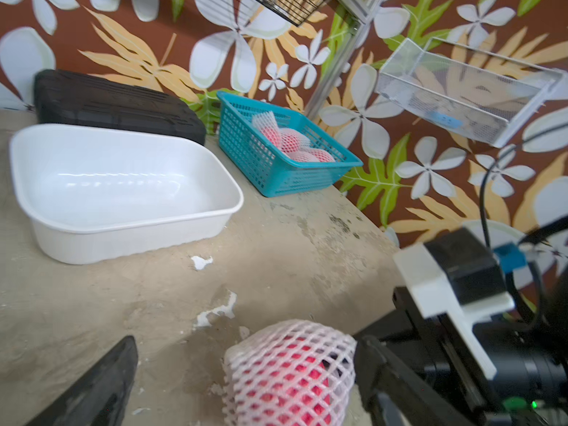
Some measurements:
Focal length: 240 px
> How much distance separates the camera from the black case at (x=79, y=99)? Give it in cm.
34
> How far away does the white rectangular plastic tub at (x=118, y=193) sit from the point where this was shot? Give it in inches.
13
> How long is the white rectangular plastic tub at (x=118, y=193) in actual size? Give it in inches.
10
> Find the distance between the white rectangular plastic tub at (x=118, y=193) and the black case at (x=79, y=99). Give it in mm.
133
